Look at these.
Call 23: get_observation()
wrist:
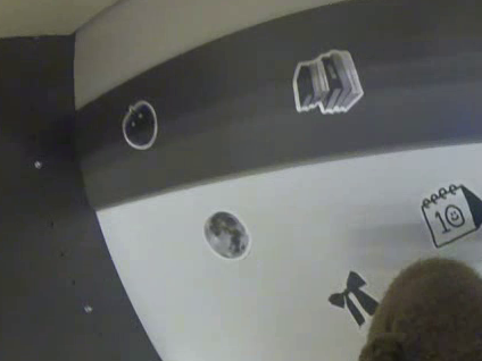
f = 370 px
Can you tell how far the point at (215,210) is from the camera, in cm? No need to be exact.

Roughly 28 cm from the viewpoint.

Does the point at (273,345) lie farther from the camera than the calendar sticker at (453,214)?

Yes.

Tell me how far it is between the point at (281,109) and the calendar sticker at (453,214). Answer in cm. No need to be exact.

It comes to 14 cm.

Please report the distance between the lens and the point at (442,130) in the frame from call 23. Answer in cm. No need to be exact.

Its depth is about 19 cm.

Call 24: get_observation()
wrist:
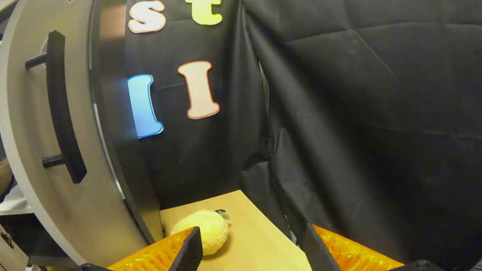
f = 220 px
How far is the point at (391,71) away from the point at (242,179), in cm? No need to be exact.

Roughly 90 cm in a straight line.

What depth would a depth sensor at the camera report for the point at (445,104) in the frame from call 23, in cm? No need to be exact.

19 cm, roughly.

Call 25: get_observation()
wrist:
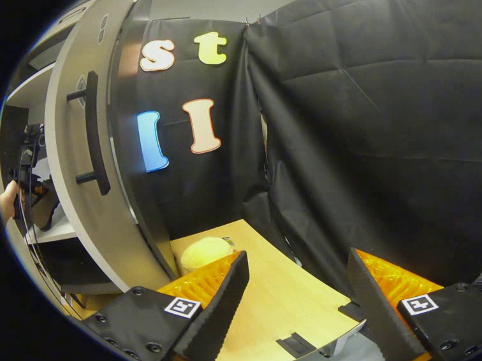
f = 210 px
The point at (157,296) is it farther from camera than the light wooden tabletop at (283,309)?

No.

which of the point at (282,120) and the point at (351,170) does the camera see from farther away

The point at (282,120) is more distant.

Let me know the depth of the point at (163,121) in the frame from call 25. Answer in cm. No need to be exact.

Close to 88 cm.

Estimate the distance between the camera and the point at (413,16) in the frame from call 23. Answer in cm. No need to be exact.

19 cm, roughly.

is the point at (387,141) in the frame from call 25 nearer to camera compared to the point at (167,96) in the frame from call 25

Yes.

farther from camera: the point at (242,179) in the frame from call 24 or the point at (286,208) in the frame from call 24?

The point at (242,179) in the frame from call 24 sits farther back.

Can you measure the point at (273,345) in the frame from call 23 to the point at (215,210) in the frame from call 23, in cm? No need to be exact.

I'd say 14 cm.

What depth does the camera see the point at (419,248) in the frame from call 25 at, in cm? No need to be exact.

The camera is 45 cm from the point at (419,248) in the frame from call 25.

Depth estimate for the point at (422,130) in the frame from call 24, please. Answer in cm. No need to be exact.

The depth is 41 cm.

